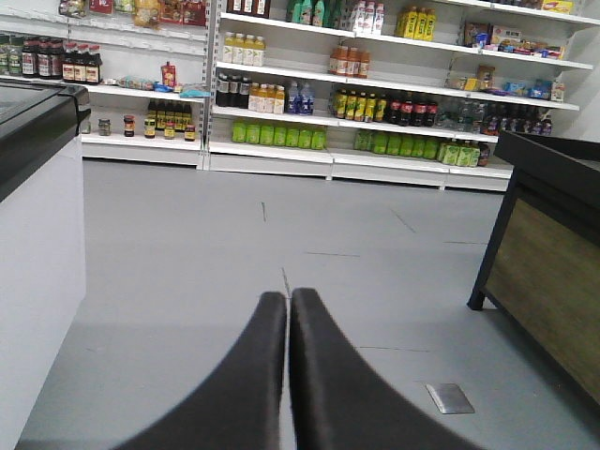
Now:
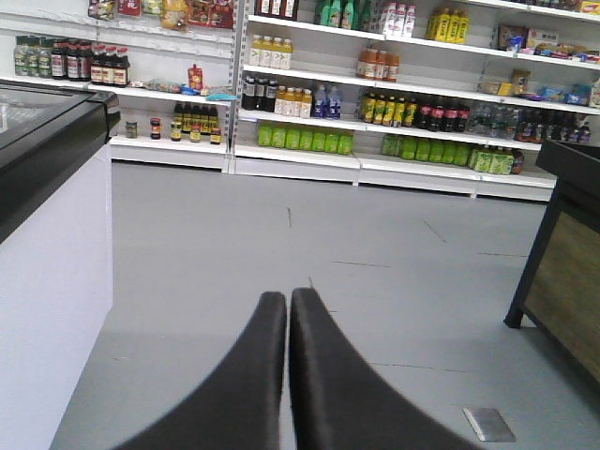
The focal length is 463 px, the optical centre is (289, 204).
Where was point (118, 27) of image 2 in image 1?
[90, 25]
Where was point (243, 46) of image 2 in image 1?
[216, 43]
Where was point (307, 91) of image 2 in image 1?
[280, 87]
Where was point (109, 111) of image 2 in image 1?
[80, 107]
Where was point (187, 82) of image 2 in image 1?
[160, 79]
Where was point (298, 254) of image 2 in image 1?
[272, 246]
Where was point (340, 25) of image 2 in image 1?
[311, 23]
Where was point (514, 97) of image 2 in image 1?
[479, 92]
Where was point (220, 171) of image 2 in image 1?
[195, 167]
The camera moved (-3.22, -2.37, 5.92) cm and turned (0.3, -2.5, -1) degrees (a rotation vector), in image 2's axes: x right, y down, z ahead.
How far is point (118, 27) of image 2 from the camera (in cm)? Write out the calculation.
In image 1: (90, 25)
Lens distortion: small
Corrected for the turn = (90, 25) rotated by (-0.3, 2.5, 1) degrees = (117, 28)
Shift in x = 117 − 118 = -1 px, too small to triangulate
Depth ≈ 305.7 cm
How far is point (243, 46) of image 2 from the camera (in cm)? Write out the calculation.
In image 1: (216, 43)
Lens distortion: small
Corrected for the turn = (216, 43) rotated by (-0.3, 2.5, 1) degrees = (239, 46)
Shift in x = 239 − 243 = -4 px, too small to triangulate
Depth ≈ 316.0 cm
